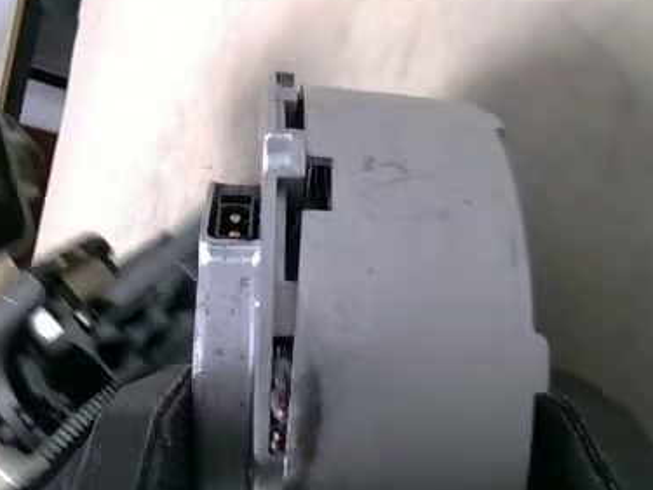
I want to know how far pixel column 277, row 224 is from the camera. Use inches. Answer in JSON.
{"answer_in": 3.3}
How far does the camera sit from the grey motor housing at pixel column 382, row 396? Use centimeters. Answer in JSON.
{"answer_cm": 7.2}
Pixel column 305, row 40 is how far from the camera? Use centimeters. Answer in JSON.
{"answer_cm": 22.8}
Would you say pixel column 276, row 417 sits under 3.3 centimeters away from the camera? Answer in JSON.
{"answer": false}
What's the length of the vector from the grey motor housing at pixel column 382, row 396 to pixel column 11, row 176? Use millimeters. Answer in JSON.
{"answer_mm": 151}
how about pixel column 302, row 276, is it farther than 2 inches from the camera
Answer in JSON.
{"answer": true}
